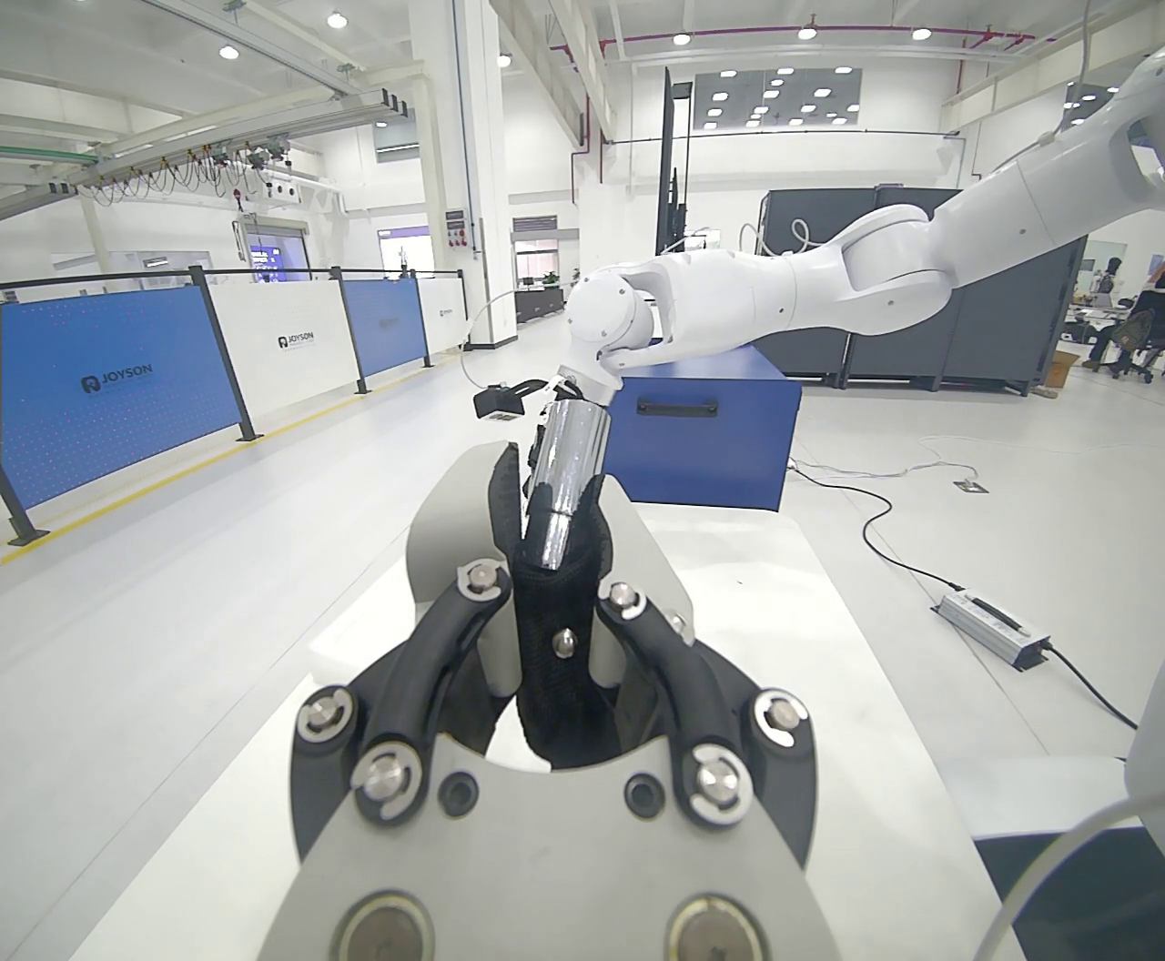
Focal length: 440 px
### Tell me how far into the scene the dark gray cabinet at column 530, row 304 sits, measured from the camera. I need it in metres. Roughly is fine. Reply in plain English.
Roughly 7.75m.

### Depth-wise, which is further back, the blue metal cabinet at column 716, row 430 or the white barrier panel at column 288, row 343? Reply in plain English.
The white barrier panel, it's more distant.

